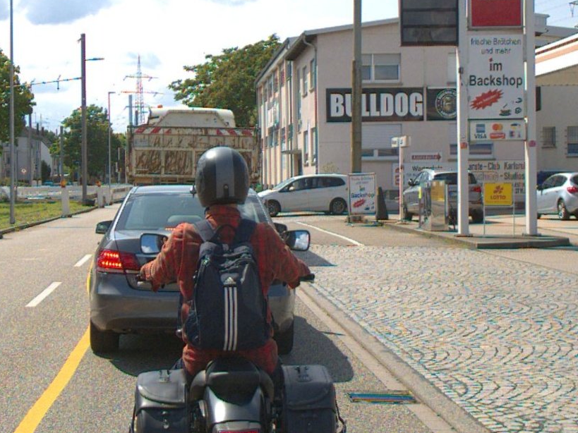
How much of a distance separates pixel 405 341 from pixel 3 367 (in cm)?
380

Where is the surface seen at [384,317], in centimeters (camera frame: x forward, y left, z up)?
(1267, -105, -106)

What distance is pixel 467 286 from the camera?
51.0 ft

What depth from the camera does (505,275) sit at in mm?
16999

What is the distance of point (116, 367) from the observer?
372 inches

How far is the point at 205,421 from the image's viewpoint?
4.67 meters

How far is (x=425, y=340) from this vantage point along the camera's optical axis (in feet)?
35.8

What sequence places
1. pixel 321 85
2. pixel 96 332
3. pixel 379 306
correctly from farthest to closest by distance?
1. pixel 321 85
2. pixel 379 306
3. pixel 96 332

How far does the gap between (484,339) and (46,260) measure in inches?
483

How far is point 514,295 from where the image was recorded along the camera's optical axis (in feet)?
47.1

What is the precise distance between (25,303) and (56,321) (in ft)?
6.33

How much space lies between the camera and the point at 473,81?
26.0m

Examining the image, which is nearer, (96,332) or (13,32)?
(96,332)

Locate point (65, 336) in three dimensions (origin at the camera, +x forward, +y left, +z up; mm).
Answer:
(11272, 2227, -1146)

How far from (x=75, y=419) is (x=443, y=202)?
21907 millimetres

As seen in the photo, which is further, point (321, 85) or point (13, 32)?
point (321, 85)

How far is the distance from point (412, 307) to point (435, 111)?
37.3 m

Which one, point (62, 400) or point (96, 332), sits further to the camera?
point (96, 332)

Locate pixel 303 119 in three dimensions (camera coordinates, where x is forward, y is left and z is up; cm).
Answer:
(5562, -71, 453)

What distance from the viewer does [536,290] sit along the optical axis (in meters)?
14.9

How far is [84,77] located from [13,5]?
92.6 ft

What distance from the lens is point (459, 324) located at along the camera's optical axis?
39.5ft

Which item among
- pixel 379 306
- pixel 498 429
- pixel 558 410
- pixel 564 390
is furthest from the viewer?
pixel 379 306
